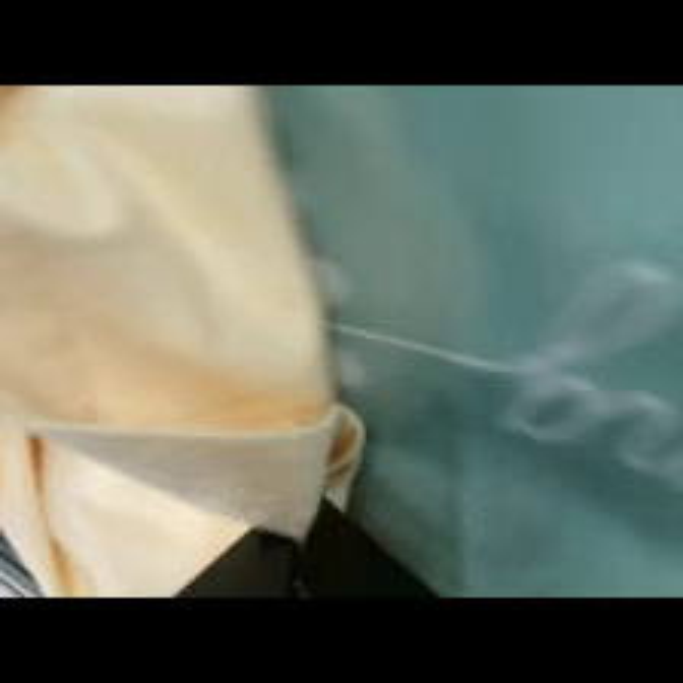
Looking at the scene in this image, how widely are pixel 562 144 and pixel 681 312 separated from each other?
0.109ft

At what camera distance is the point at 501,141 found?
0.386 feet

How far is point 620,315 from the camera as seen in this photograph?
0.393 ft

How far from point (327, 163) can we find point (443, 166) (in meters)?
0.027

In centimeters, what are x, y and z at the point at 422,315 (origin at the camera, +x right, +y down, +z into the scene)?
(2.7, -1.4, 14.8)

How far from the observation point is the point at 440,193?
0.130m

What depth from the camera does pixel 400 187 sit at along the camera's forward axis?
135mm

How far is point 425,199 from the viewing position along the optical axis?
0.436 feet

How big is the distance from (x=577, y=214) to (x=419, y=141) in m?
0.031

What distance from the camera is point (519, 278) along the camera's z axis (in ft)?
0.422

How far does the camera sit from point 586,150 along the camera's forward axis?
10.9cm

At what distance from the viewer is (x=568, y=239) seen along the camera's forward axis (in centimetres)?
11.9

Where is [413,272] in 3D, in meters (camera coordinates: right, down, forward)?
(0.024, -0.022, 0.144)

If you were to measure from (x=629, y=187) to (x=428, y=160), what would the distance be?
3.5 centimetres

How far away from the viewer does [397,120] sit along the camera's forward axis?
128mm

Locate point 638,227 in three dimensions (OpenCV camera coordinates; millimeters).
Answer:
(54, -24, 110)
